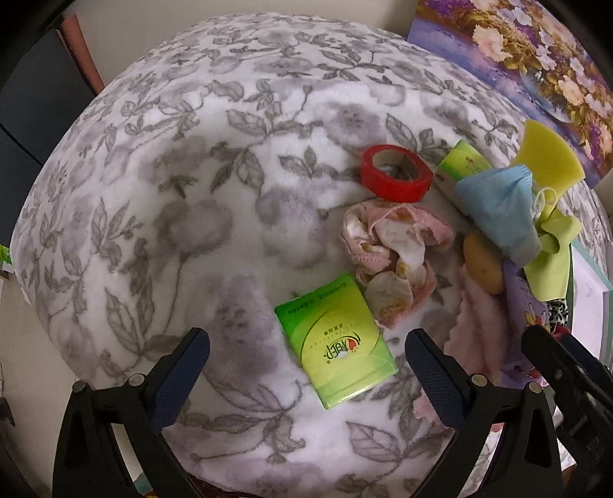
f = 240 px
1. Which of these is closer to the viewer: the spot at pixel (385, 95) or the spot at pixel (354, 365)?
The spot at pixel (354, 365) is closest.
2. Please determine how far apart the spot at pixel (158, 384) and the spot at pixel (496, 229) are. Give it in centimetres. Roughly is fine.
roughly 20 cm
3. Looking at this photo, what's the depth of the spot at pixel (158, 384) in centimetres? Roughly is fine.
The camera is 6 cm from the spot at pixel (158, 384).
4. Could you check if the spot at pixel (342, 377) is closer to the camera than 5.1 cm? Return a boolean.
false
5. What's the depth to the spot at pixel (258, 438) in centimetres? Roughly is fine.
Around 12 cm.
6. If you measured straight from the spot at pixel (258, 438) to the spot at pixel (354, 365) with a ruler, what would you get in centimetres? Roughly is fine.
I'd say 8 cm.
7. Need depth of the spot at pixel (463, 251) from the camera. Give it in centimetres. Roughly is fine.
About 16 cm from the camera.
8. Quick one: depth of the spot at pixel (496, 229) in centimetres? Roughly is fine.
Approximately 12 cm.
